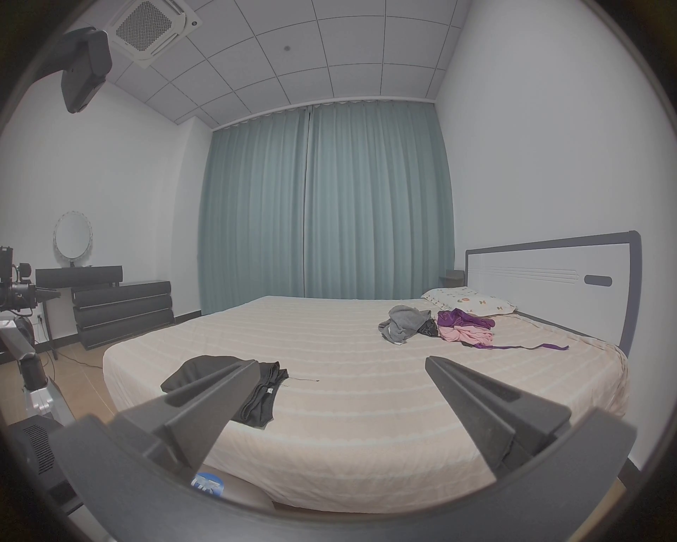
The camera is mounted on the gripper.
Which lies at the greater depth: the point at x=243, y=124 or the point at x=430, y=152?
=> the point at x=243, y=124
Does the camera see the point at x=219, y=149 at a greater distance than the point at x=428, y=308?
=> yes
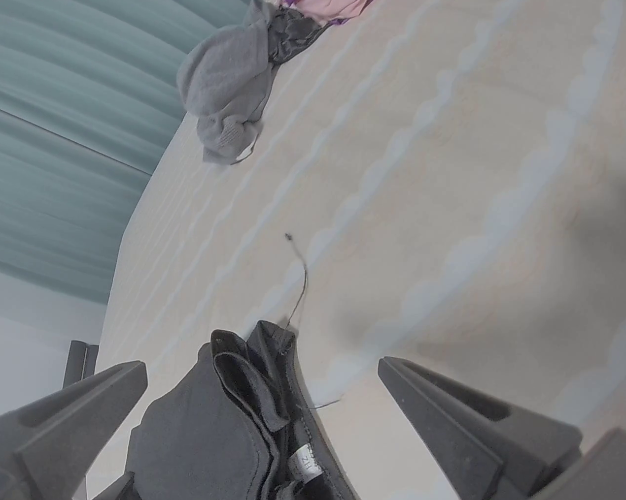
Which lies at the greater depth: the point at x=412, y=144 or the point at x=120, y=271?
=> the point at x=120, y=271
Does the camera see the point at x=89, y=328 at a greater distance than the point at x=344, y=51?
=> yes
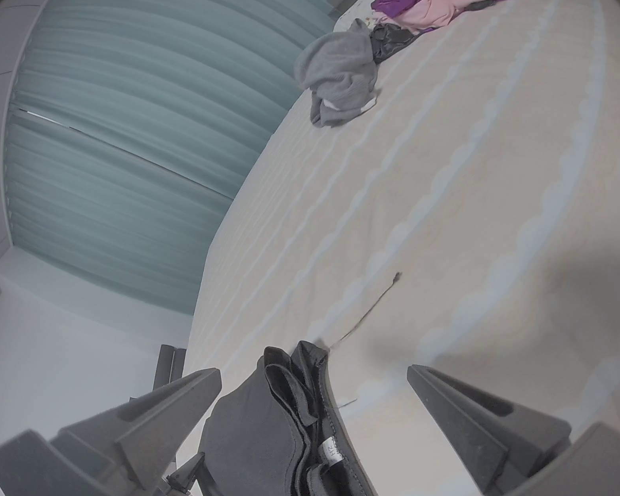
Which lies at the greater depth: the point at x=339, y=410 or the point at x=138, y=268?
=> the point at x=138, y=268
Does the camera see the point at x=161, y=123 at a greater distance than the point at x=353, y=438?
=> yes
